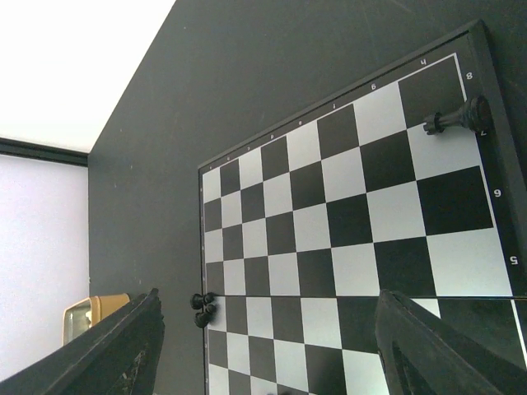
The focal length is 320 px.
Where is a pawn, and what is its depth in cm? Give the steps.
Pixel: (198, 300)
Edge pixels: (190, 302), (214, 299)
Apparent span = √((214 - 190)² + (302 - 299)²) = 24 px
Physical span ≈ 2.5 cm
Distance = focal length × physical span / apparent span = 320 × 2.5 / 24 = 33.3 cm
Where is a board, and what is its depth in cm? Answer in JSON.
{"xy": [344, 205], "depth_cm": 21.4}
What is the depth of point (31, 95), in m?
0.662
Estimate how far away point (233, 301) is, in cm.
29.1
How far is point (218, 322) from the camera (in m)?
0.305
